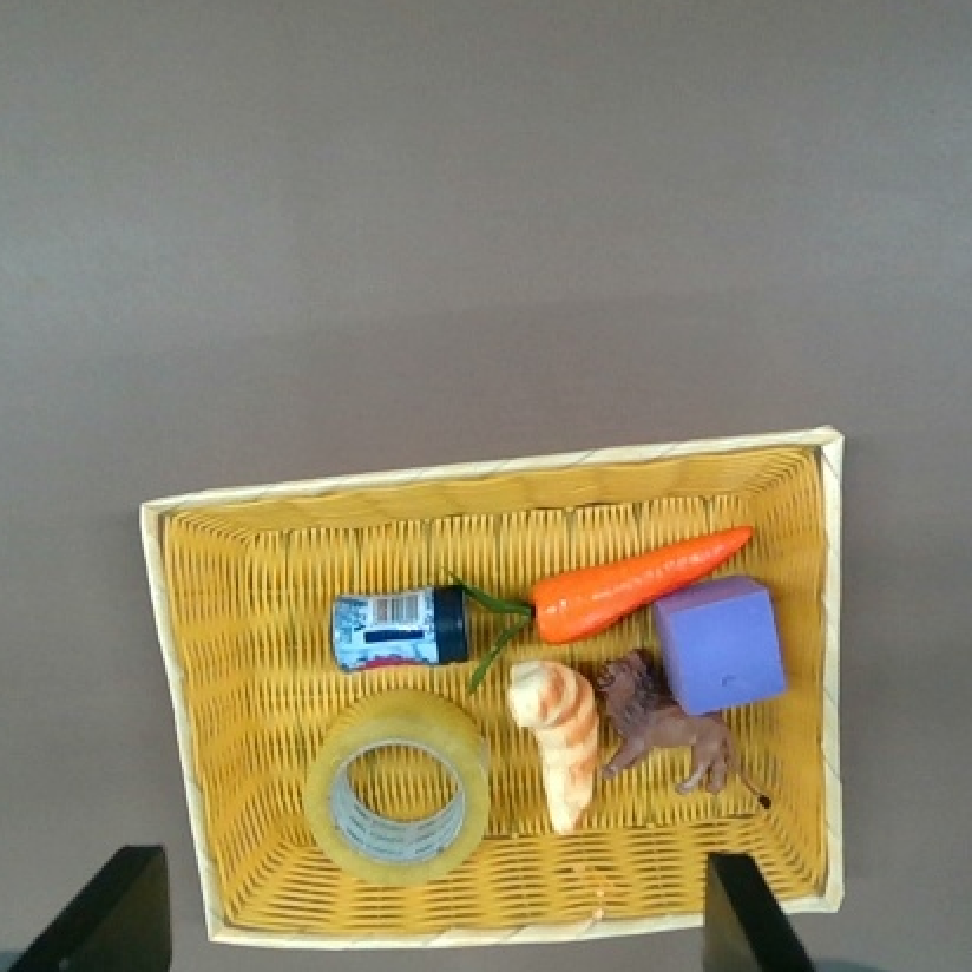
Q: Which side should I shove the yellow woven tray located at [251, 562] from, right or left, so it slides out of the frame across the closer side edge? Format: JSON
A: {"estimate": "right"}
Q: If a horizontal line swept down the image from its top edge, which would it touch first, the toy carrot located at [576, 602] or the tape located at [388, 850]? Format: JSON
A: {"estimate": "the toy carrot"}
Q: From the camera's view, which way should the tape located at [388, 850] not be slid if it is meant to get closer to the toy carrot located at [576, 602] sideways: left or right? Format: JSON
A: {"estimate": "left"}
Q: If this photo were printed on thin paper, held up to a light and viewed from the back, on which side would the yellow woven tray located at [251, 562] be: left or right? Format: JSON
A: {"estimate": "right"}
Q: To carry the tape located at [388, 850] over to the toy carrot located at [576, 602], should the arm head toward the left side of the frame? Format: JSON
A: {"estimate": "no"}
